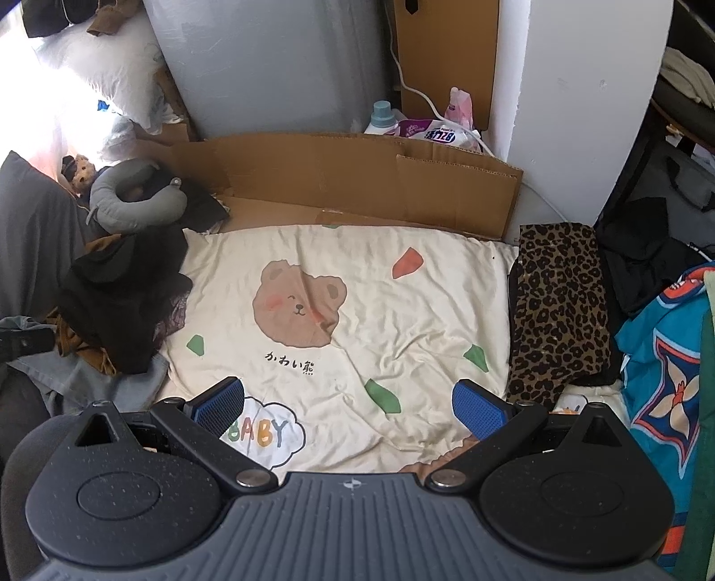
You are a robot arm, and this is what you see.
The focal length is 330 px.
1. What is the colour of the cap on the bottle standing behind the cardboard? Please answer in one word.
Blue
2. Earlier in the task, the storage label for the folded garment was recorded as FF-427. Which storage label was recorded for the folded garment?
The label FF-427.
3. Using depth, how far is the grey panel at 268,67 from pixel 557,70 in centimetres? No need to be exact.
approximately 54 centimetres
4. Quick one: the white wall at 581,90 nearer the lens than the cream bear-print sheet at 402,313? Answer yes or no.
yes
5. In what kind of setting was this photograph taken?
It was taken in a cluttered indoor living space with clothing and household items around.
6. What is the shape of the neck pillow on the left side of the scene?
The neck pillow is curved like a horseshoe.
